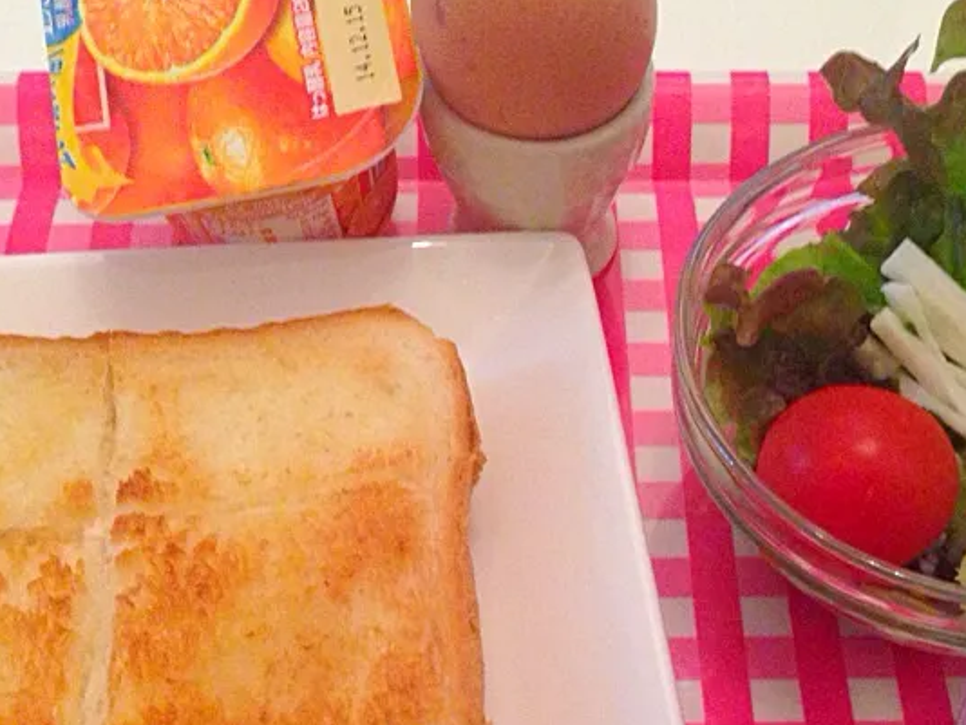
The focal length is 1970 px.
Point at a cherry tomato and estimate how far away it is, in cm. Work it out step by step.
Location: (863, 469)
Endpoints: (773, 422), (952, 514)
Apparent span = √((952 − 773)² + (514 − 422)²) = 201 px
Real span ≈ 3.3 cm
Distance = focal length × real span ÷ apparent span = 1970 × 3.3 ÷ 201 = 32.3 cm
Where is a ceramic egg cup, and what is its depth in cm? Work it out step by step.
Location: (538, 174)
Endpoints: (436, 165), (623, 178)
Apparent span = √((623 − 436)² + (178 − 165)²) = 187 px
Real span ≈ 3.5 cm
Distance = focal length × real span ÷ apparent span = 1970 × 3.5 ÷ 187 = 36.9 cm
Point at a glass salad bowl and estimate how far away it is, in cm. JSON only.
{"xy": [775, 523], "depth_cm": 32.3}
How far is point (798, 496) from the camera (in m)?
0.33
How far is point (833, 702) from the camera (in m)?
0.34
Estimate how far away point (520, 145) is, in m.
0.36
